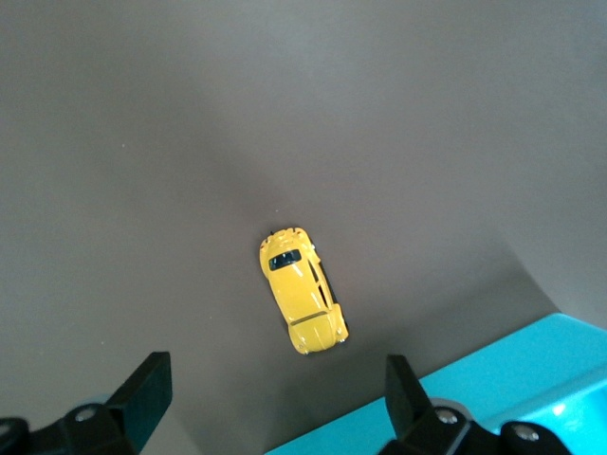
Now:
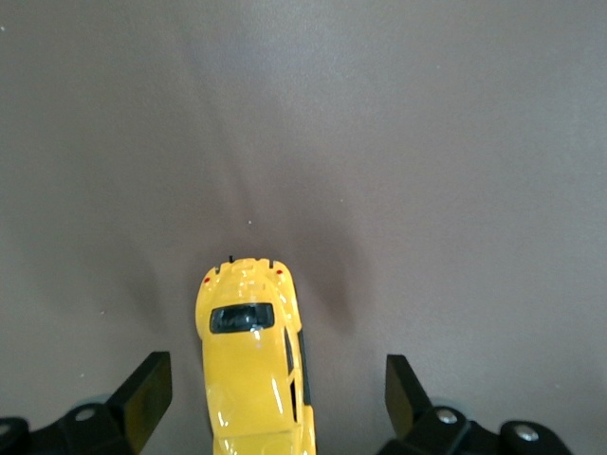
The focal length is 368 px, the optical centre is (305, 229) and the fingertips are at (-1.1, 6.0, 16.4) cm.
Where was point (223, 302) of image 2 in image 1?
[273, 255]
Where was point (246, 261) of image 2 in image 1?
[280, 232]
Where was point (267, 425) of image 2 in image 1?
[312, 310]
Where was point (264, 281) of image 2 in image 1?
[291, 239]
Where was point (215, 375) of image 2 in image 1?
[279, 291]
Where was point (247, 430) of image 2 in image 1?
[302, 315]
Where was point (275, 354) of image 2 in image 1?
[305, 274]
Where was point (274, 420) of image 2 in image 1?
[315, 308]
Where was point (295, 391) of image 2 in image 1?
[323, 291]
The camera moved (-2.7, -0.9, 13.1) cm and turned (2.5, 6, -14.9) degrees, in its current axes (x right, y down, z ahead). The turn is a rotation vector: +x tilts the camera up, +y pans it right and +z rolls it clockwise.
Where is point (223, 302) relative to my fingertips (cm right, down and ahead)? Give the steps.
Match in image 1: (273, 255)
Lens distortion: small
Without the rotation = (273, 255) rotated by (-2.5, -6, 14.9) degrees = (226, 257)
Shift in y = 257 − 302 = -45 px
Pixels from centre = 257 − 229 = 28 px
Depth = (focal length × move down − pixels from centre × move ahead) / shift = (368 × (-0.9) − 28 × 13.1) / (-45) = (-331.2 − 366.8) / (-45) = -698 / (-45) = 15.5 cm
Right of the camera = (x − centre x) × depth / focal length = (223 − 305) × 15.5 / 368 = -3.5 cm
Down from the camera = (y − centre y) × depth / focal length = (302 − 229) × 15.5 / 368 = 3.1 cm
Offset = (right, down, depth) − fingertips = (-3.5, 3.1, 15.5) − (-1.1, 6.0, 16.4) = (-2.4, -2.9, -0.9) cm
Between the fingers? no
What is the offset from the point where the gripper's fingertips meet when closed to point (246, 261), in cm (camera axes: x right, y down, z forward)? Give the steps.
Match in image 1: (280, 232)
Lens distortion: small
Without the rotation = (280, 232) rotated by (-2.5, -6, 14.9) degrees = (239, 236)
Shift in y = 236 − 261 = -25 px
Pixels from centre = 236 − 229 = 7 px
Depth = (focal length × move down − pixels from centre × move ahead) / shift = (368 × (-0.9) − 7 × 13.1) / (-25) = (-331.2 − 91.7) / (-25) = -422.9 / (-25) = 16.9 cm
Right of the camera = (x − centre x) × depth / focal length = (246 − 305) × 16.9 / 368 = -2.7 cm
Down from the camera = (y − centre y) × depth / focal length = (261 − 229) × 16.9 / 368 = 1.5 cm
Offset = (right, down, depth) − fingertips = (-2.7, 1.5, 16.9) − (-1.1, 6.0, 16.4) = (-1.6, -4.5, 0.5) cm
Between the fingers? no
